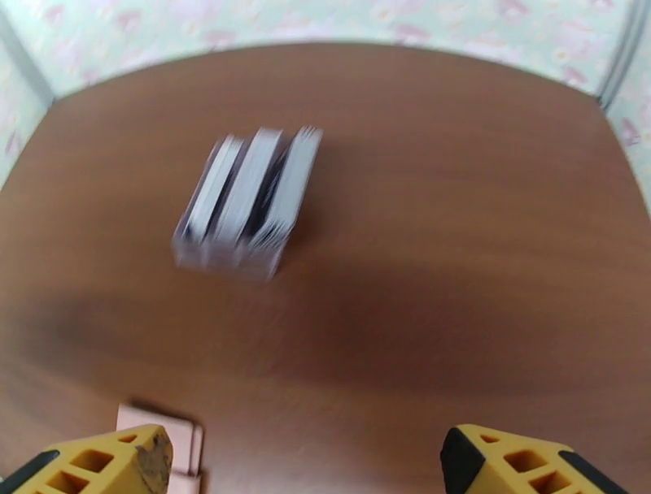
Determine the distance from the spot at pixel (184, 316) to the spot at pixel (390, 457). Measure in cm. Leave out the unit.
20.3

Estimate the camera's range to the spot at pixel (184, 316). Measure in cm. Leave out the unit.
27.7

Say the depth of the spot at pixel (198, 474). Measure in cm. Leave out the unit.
22.3

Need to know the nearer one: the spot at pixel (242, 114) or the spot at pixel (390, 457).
spot at pixel (390, 457)

